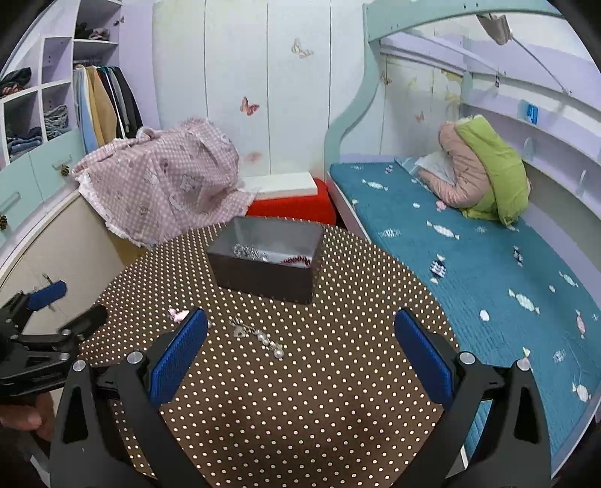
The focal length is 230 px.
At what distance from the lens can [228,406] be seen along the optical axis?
188 millimetres

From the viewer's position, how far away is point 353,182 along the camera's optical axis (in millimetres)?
1305

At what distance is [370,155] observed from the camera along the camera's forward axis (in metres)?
1.543

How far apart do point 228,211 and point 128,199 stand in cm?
59.7

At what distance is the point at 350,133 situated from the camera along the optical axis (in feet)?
4.693

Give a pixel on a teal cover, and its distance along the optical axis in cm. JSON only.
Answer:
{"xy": [488, 282], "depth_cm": 64.2}

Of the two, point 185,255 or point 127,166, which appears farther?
point 127,166

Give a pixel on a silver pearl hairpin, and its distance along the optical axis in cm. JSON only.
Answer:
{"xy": [259, 336], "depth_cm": 25.4}

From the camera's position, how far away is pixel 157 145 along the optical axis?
723 millimetres

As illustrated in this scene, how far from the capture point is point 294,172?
5.115ft

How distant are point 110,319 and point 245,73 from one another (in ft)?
4.793

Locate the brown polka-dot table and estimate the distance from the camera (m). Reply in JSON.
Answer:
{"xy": [300, 394], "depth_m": 0.203}

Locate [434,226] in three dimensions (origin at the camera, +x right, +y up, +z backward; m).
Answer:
(0.614, 0.080, -0.939)

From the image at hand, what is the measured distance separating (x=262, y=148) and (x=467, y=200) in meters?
1.292

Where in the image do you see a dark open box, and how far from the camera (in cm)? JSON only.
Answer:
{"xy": [263, 263], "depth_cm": 27.1}

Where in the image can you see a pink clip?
(178,314)

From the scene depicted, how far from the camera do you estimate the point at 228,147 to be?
3.786 ft

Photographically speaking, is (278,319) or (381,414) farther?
(278,319)

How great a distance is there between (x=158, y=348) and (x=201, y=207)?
1152mm

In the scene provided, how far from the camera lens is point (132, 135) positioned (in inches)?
39.29

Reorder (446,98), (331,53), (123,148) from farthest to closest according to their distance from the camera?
(446,98), (331,53), (123,148)

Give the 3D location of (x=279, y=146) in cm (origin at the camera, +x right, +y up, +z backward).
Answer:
(-13.9, 65.6, -145.8)
